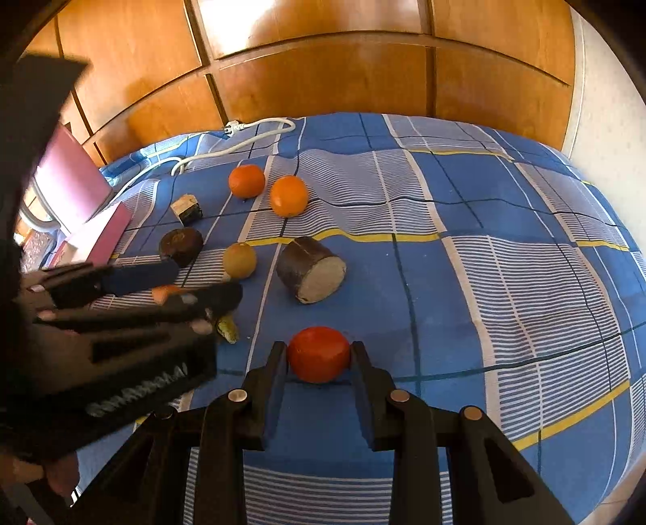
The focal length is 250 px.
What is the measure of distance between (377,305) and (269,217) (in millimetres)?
133

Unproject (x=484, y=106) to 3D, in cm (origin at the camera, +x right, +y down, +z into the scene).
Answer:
(32.4, -34.1, 30.8)

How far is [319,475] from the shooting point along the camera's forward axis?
3.66 inches

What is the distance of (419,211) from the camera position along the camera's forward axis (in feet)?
0.645

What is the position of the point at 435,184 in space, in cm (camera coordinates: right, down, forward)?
(11.9, -9.9, 21.8)

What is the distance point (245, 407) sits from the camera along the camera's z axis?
73 millimetres

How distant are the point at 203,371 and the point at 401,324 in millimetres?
107

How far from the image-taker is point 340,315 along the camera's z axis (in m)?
0.148

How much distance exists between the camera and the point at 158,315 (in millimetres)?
78

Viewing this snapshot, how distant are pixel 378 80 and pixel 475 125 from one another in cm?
19.1

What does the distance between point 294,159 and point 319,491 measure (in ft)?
1.038

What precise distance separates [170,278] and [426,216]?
20.6 centimetres

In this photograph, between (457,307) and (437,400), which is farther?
(457,307)

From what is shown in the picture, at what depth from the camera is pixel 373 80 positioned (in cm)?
31.9

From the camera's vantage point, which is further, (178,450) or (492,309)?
(492,309)

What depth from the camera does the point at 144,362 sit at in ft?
0.166

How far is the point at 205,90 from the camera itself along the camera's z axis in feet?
1.083

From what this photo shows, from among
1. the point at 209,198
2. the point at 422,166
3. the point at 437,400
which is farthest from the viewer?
the point at 209,198

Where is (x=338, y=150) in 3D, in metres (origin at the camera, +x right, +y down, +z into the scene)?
(0.026, -0.165, 0.281)

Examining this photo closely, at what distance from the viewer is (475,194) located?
0.659 ft

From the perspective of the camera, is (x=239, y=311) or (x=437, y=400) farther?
(x=239, y=311)

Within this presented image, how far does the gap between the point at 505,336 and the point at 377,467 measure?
0.103 metres

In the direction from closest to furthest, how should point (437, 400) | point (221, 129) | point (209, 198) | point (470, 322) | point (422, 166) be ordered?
point (437, 400), point (470, 322), point (422, 166), point (209, 198), point (221, 129)
